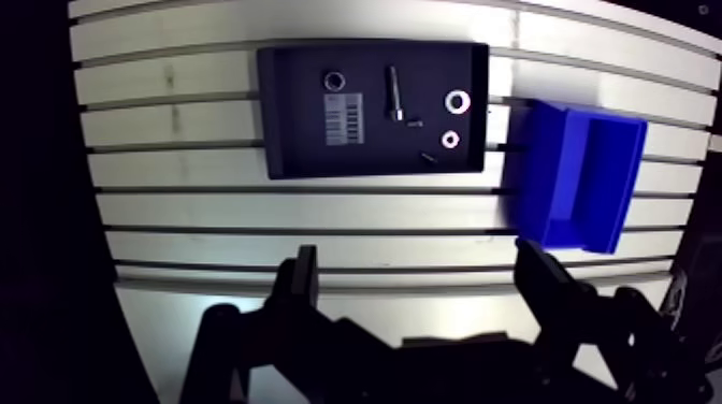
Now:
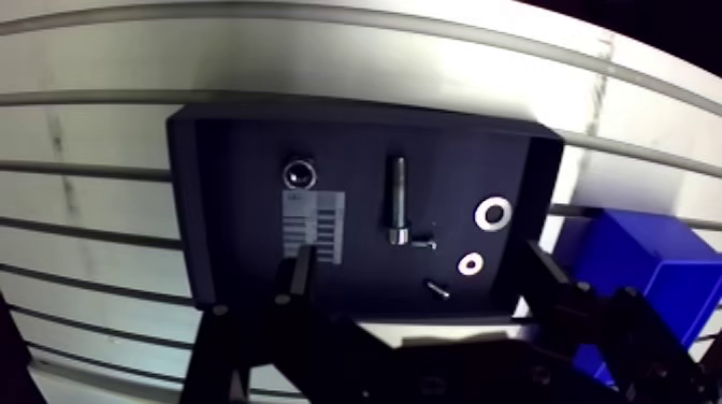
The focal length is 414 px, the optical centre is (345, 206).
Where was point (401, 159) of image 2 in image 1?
[392, 67]
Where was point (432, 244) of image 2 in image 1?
[419, 123]
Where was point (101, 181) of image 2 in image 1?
[202, 103]
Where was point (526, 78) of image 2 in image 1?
[464, 17]
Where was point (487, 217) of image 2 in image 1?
[453, 104]
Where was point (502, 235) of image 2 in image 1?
[466, 117]
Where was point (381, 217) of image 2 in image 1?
[386, 106]
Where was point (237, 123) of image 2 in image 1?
[295, 55]
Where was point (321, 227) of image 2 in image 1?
[349, 117]
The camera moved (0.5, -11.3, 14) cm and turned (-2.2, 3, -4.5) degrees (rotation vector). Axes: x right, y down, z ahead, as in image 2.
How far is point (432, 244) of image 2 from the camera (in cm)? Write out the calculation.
Match in image 1: (419, 123)
Lens distortion: small
With the camera's turn undone = (419, 123) rotated by (2.2, -3, 4.5) degrees = (404, 112)
Shift in y = 112 - 244 = -132 px
Pixels from centre = 112 - 206 = -94 px
Depth = (focal length * move down - pixels from centre * move ahead) / shift = (414 * (-11.3) - (-94) * 14) / (-132) = (-4678.2 - (-1316)) / (-132) = -3362.2 / (-132) = 25.5 cm
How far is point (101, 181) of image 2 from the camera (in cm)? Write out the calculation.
Match in image 1: (202, 103)
Lens distortion: too large to triangulate
Depth: about 23.7 cm
